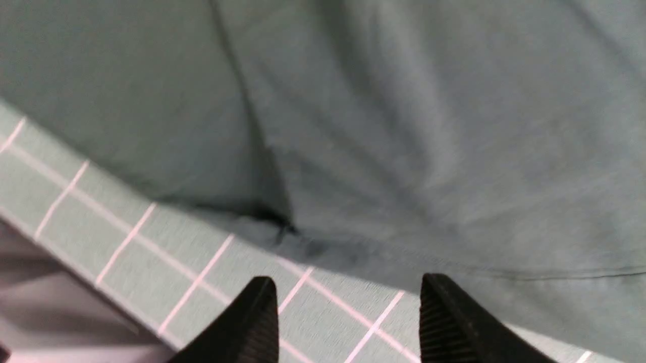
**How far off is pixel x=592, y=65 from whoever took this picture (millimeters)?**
242 millimeters

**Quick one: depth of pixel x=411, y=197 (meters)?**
0.254 meters

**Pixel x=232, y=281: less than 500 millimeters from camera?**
yes

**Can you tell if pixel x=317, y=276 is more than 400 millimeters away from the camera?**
no

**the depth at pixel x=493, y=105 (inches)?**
9.8 inches

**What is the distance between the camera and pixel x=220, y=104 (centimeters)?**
26.4 centimeters

